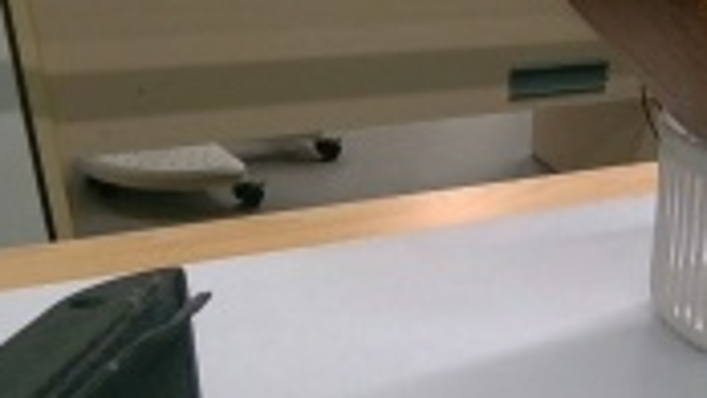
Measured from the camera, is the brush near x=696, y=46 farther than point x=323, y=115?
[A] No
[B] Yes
A
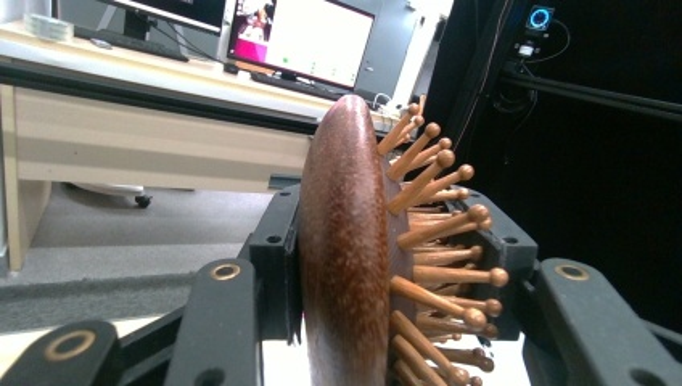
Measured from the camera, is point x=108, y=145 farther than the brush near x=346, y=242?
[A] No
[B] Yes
B
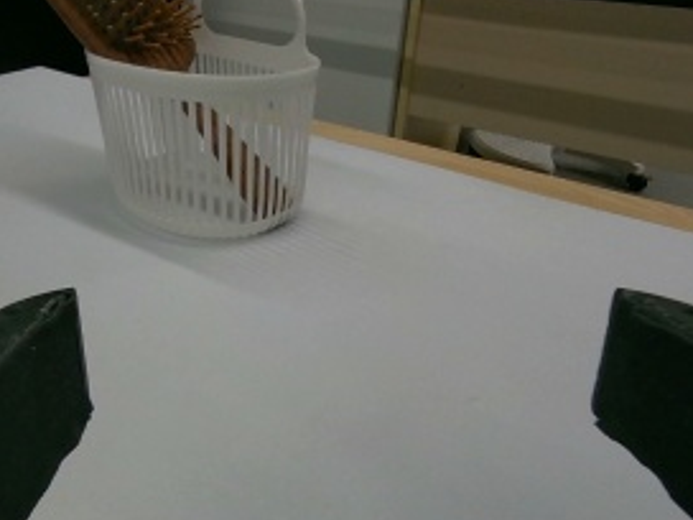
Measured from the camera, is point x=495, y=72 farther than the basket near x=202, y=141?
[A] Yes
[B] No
A
